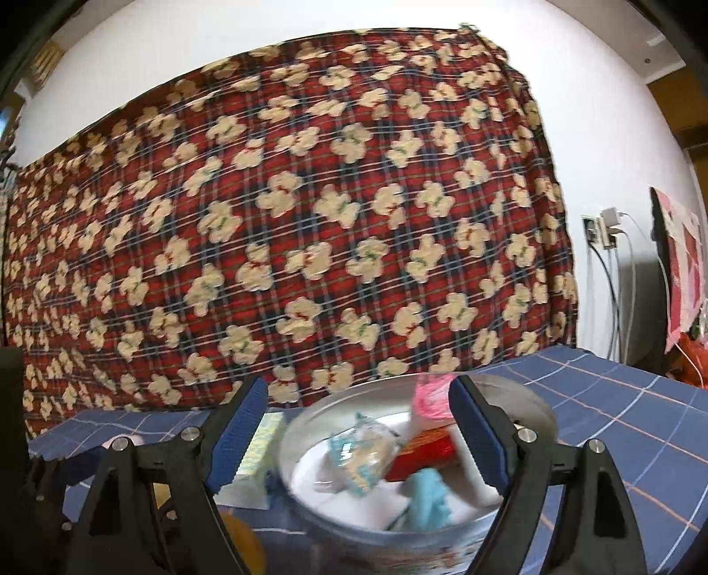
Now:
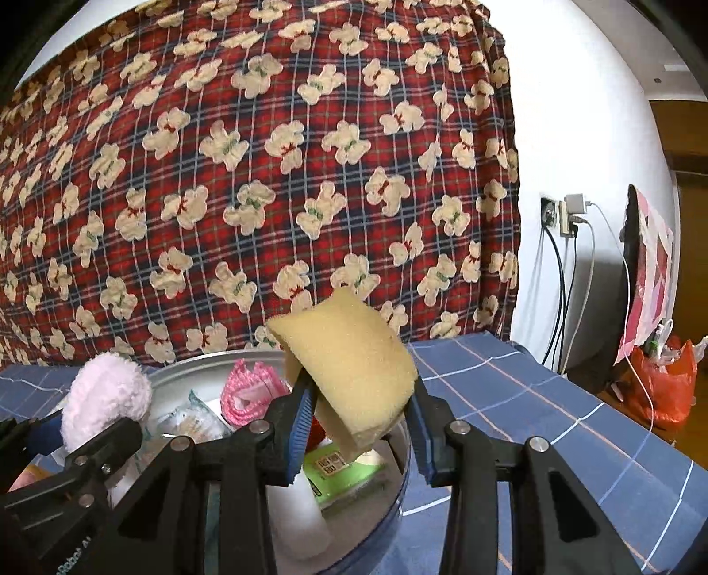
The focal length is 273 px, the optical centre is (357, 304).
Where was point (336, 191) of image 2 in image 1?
[435, 241]
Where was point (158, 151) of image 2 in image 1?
[274, 210]
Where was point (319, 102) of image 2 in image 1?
[407, 166]
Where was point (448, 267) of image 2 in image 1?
[524, 294]
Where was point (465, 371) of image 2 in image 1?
[551, 375]
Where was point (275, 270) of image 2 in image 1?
[393, 311]
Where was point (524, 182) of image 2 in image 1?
[567, 209]
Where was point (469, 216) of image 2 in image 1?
[533, 248]
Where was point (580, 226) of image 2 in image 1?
[617, 236]
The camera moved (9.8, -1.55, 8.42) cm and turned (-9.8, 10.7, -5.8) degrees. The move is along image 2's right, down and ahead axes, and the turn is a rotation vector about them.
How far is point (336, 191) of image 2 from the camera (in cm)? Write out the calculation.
Match in image 1: (435, 241)
Lens distortion: too large to triangulate
Depth ~ 37.7 cm
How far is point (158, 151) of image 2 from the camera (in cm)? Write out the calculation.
Match in image 1: (274, 210)
Lens distortion: too large to triangulate
Depth ~ 25.9 cm
